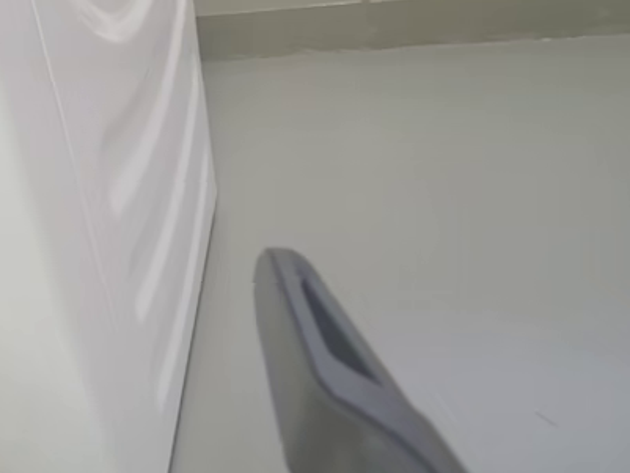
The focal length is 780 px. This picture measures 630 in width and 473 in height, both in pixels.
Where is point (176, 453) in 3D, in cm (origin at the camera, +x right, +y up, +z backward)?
(-11.1, -17.8, -64.1)

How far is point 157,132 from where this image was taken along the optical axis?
22.74 inches

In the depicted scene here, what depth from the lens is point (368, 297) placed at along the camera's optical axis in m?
0.78

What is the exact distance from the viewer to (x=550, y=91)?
3.441ft

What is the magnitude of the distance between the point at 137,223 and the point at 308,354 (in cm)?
44.2

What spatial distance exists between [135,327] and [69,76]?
0.20m

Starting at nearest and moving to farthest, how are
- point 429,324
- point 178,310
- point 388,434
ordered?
point 388,434 < point 178,310 < point 429,324

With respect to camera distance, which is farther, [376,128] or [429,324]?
[376,128]

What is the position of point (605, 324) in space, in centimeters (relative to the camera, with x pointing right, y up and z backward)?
(23.3, -7.2, -74.9)

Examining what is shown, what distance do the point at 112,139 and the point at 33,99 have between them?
0.414 feet

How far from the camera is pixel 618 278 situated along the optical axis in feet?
2.60

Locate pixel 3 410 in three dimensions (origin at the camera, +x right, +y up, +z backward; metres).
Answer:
(-0.173, -0.101, -0.419)

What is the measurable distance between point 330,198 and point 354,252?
0.304ft

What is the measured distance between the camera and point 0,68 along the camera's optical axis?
0.29m

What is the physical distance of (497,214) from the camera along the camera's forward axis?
864 millimetres

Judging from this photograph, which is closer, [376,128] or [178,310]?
[178,310]

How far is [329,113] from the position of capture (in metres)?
1.04

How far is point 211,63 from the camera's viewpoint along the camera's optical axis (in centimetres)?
115.9

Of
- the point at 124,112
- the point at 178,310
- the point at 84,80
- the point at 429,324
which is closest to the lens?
the point at 84,80

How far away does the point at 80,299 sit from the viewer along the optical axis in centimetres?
39.7

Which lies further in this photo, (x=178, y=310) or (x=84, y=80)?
(x=178, y=310)

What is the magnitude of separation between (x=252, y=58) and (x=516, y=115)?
0.36 m

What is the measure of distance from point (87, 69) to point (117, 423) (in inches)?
8.56
